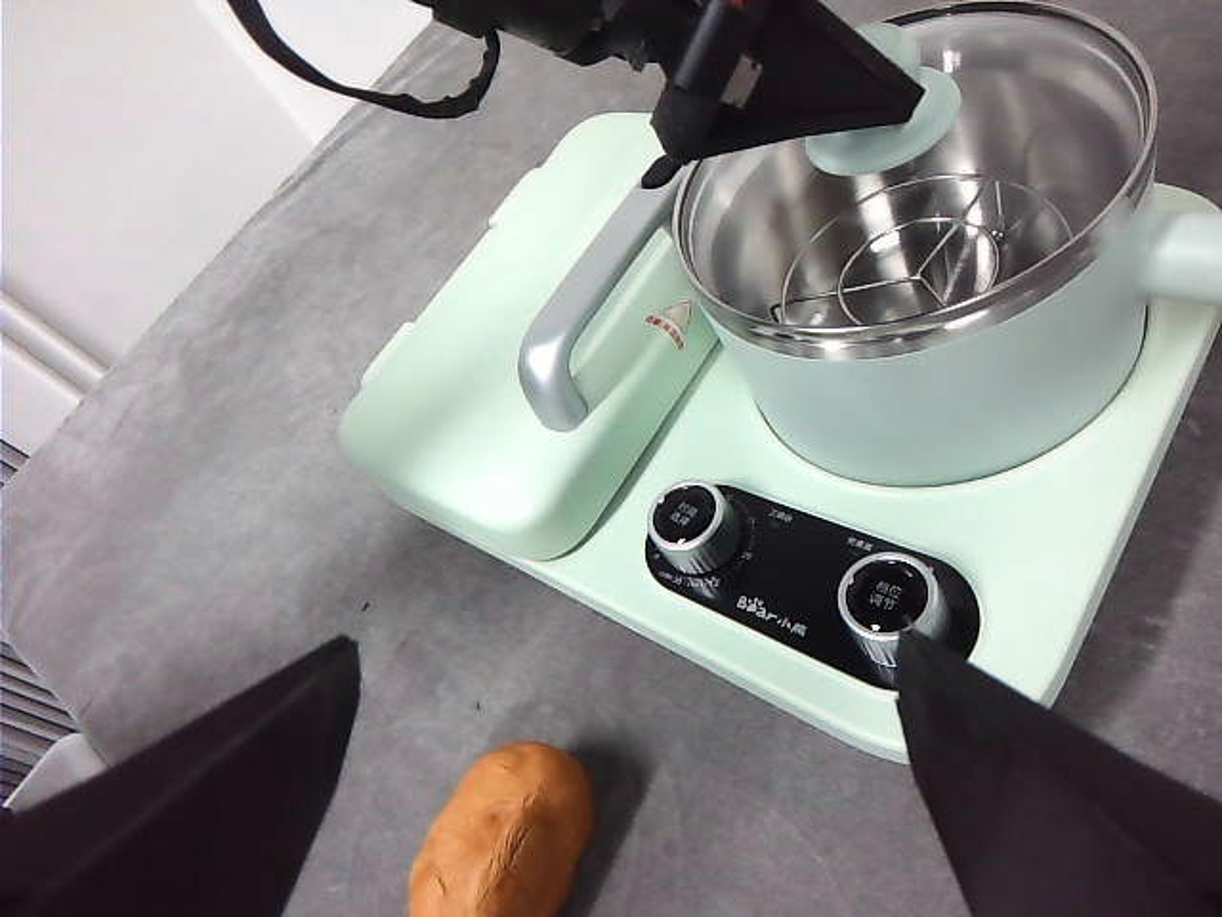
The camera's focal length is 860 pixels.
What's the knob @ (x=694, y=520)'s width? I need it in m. I'd put it at 0.033 m.
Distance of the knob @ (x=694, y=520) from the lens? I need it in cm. 33.4 cm from the camera.
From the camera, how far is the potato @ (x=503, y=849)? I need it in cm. Roughly 32.2 cm from the viewpoint.
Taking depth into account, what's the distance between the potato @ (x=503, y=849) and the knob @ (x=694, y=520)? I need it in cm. Looks like 14.2 cm.
